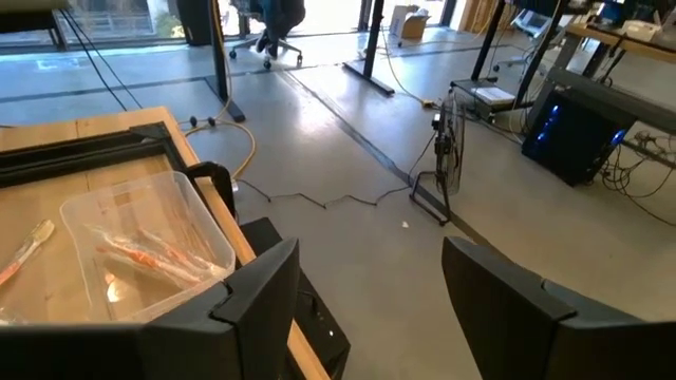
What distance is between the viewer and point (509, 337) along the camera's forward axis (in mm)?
71

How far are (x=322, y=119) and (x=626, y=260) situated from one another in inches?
81.29

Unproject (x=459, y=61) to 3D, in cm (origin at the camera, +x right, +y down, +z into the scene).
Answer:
(140.4, -156.0, 414.6)

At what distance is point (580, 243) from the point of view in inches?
73.97

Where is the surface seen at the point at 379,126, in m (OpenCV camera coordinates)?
(0.269, -0.488, 2.628)

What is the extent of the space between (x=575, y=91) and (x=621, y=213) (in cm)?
85.4

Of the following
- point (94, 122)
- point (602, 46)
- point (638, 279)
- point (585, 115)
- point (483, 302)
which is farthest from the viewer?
point (602, 46)

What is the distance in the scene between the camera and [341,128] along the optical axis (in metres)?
2.522

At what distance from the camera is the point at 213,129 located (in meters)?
2.278

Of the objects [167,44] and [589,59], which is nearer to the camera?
[589,59]

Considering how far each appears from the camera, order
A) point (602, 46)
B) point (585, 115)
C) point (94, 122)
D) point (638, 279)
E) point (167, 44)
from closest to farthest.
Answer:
point (94, 122), point (638, 279), point (585, 115), point (602, 46), point (167, 44)

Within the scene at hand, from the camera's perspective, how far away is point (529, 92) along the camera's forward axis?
9.891ft

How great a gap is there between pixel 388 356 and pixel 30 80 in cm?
308.0

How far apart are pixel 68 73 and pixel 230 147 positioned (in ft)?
5.395

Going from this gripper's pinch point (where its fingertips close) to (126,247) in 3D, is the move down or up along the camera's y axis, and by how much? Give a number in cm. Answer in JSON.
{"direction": "down", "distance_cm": 5.1}

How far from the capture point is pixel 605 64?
9.370ft

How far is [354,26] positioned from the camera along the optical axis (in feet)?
14.553

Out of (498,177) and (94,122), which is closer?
(94,122)

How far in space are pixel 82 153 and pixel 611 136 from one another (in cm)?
259.3

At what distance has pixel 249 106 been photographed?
2.605 m

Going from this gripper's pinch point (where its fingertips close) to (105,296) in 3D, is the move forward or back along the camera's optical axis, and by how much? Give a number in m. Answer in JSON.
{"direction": "forward", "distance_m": 0.279}

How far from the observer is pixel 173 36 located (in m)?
3.411

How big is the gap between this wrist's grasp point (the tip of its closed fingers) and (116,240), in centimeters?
42.6

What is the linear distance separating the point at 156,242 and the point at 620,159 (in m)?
2.923

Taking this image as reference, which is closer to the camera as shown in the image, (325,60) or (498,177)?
(498,177)

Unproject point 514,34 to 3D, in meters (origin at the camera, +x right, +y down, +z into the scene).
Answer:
(2.291, -2.094, 4.562)

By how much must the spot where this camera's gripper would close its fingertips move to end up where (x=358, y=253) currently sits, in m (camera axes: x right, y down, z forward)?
(0.055, 0.282, 1.496)
